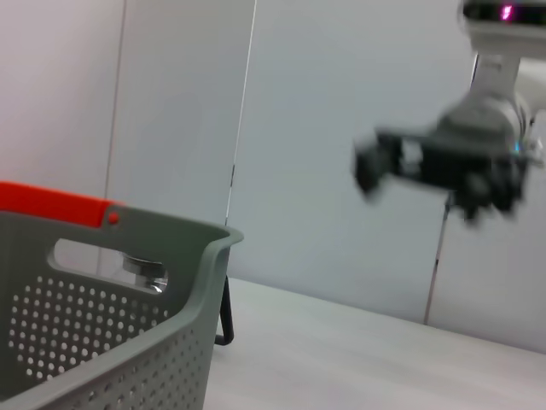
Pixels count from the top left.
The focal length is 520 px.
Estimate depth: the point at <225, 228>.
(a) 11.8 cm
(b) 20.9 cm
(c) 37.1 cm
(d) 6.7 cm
c

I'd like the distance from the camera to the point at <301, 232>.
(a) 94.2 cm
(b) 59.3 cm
a

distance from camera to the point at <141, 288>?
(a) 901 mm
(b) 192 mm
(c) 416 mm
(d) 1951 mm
c

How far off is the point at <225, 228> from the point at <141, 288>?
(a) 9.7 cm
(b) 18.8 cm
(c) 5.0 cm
a

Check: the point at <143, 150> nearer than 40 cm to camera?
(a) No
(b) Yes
a

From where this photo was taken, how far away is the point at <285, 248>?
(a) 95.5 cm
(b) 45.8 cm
a

